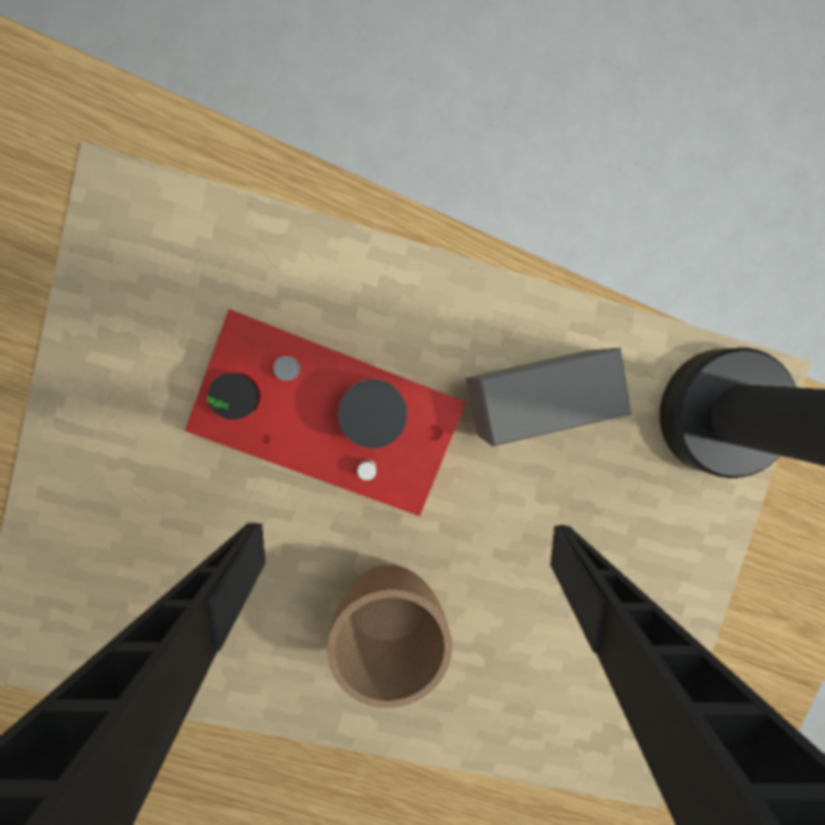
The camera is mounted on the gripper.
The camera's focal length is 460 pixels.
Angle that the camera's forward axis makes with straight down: 7 deg
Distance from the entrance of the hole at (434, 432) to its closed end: 0.4 cm
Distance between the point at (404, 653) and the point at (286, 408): 18.3 cm
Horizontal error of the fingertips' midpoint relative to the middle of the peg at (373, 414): 3.6 cm
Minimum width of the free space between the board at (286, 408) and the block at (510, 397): 0.6 cm
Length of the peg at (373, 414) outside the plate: 2.4 cm
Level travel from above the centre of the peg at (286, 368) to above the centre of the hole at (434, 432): 10.1 cm
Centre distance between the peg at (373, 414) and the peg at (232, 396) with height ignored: 8.5 cm
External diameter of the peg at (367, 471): 1.1 cm
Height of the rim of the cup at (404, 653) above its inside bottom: 5.0 cm
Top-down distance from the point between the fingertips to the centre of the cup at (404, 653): 10.6 cm
